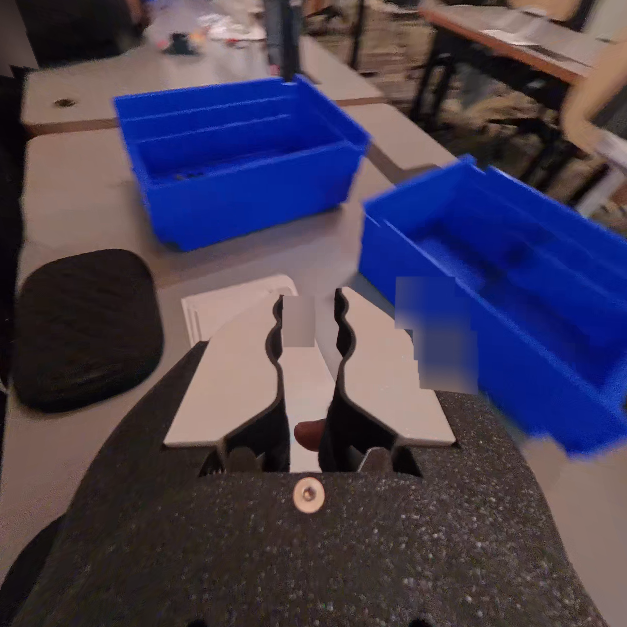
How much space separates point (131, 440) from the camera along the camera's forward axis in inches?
2.47

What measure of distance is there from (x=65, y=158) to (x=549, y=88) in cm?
184.7

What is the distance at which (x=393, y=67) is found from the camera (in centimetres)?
303.6

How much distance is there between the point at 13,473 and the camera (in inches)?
8.46

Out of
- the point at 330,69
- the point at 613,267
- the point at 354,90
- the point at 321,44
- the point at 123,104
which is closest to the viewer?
the point at 613,267

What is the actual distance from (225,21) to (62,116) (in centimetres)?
71.8

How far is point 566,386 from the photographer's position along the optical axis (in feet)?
0.651

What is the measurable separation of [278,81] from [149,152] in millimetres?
232

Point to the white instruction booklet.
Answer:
(234, 310)

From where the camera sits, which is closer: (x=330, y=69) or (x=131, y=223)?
(x=131, y=223)

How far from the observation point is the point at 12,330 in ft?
0.846

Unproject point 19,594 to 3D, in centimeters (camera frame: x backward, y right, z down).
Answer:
(-17.1, -19.1, 18.2)

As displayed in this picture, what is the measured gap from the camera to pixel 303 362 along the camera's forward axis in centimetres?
28.7

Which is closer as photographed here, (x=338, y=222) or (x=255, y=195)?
(x=255, y=195)

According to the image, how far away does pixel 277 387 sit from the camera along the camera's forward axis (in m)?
0.076

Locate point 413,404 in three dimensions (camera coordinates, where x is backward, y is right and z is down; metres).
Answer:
(-0.071, 0.027, 0.024)

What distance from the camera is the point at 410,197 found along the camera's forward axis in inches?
13.13

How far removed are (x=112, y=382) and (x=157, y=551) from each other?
0.261m
